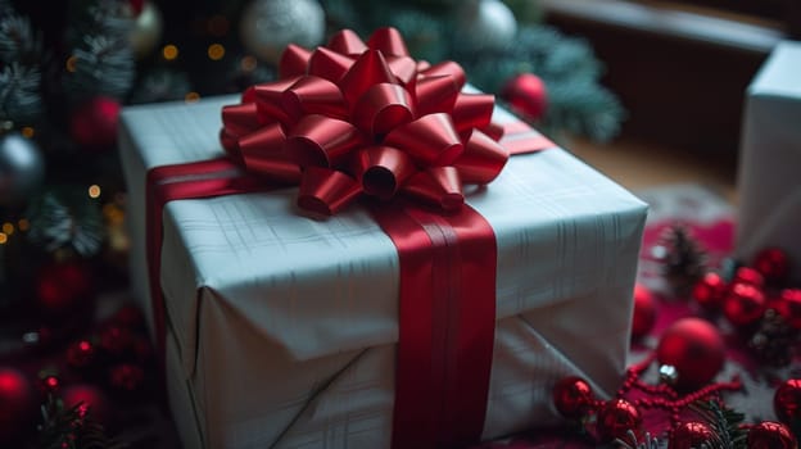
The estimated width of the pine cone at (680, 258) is 25 mm.
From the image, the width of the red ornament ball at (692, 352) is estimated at 34 mm.
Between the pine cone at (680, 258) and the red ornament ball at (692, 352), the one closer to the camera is the red ornament ball.
